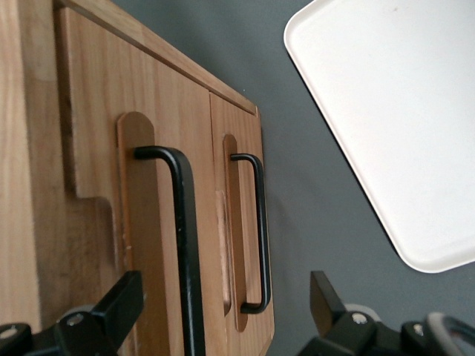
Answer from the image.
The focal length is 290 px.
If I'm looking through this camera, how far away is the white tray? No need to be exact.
359 mm
